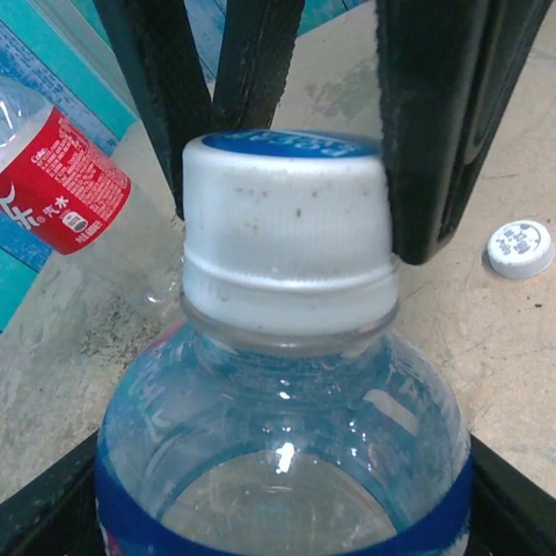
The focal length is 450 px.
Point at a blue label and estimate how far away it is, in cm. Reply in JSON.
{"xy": [254, 141], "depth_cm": 5.4}
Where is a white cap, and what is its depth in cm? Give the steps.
Location: (290, 257)
Edge pixels: (187, 233), (389, 233)
Size in pixels = 389 - 187 = 202 px
Physical size: about 2.4 cm
Depth = focal length * physical size / size in pixels = 450 * 2.4 / 202 = 5.3 cm
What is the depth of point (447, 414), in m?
0.067
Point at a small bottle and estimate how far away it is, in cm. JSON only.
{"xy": [1, 136], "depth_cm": 24.2}
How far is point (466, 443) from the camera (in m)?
0.067
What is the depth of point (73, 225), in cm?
27.6
